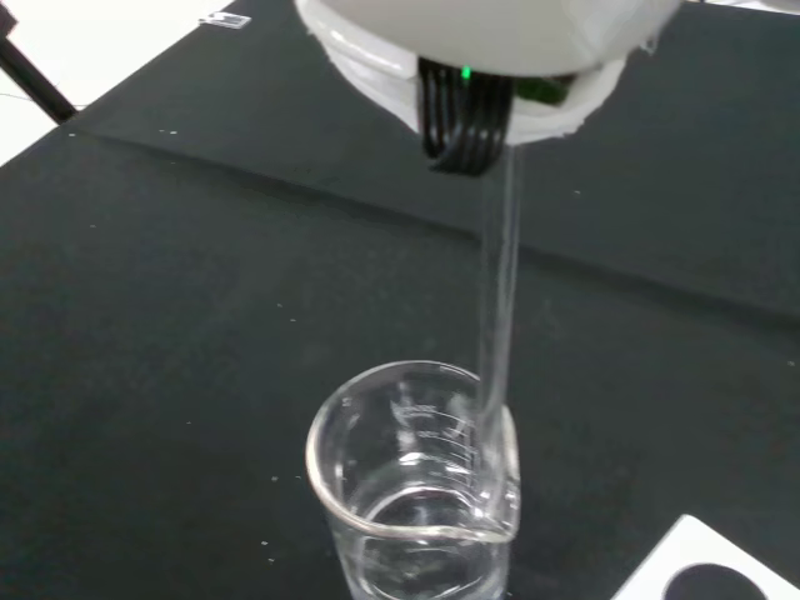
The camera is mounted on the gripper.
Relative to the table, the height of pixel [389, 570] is 68 mm.
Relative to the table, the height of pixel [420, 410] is 74 mm.
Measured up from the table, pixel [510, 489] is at 95 mm.
